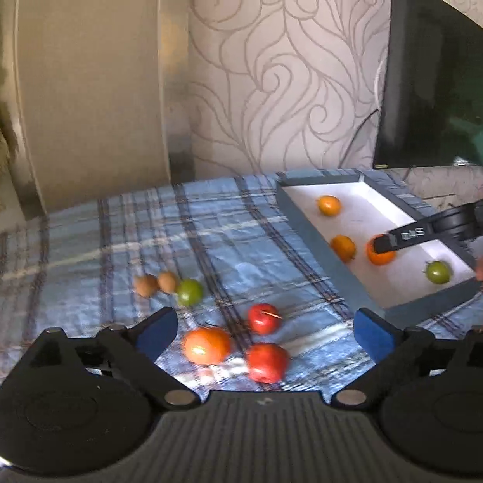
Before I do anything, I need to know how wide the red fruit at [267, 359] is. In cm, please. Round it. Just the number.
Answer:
3
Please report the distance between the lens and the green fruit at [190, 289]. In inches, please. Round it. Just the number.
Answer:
11
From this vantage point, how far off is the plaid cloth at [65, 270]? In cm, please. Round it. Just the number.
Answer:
32
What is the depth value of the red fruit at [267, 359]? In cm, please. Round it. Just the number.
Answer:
21
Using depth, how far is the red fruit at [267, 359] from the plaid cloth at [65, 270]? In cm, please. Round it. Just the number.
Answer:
29
